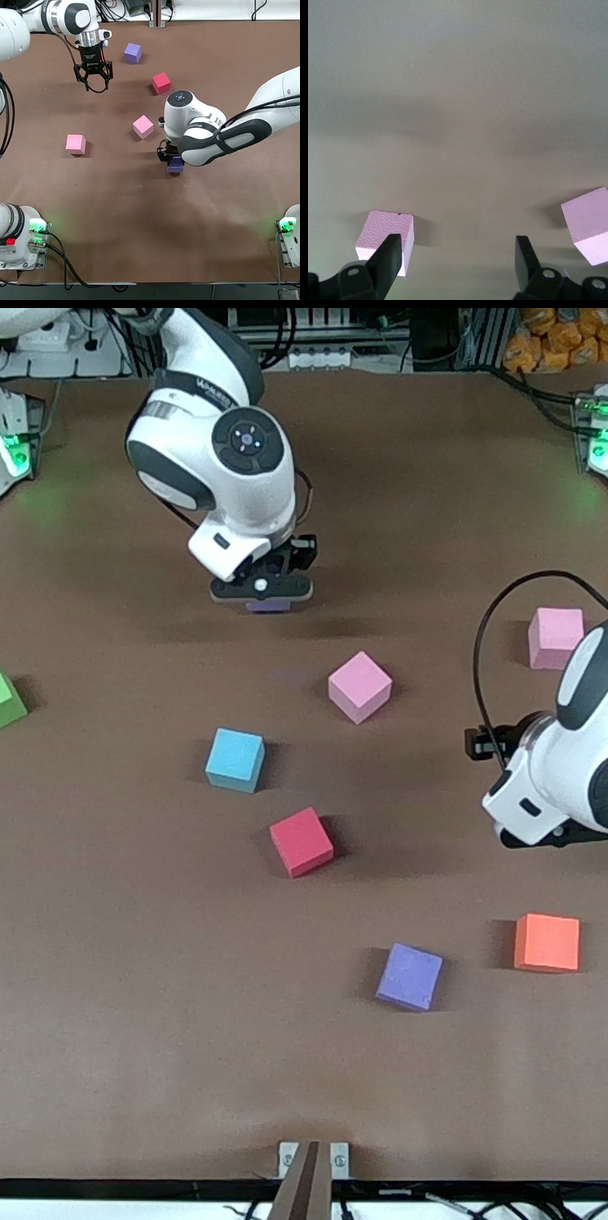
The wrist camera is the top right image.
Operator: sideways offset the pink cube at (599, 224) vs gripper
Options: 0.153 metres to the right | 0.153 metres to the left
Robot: 0.153 metres to the right
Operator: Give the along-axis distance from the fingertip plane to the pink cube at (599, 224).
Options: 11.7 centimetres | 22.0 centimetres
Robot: 11.7 centimetres
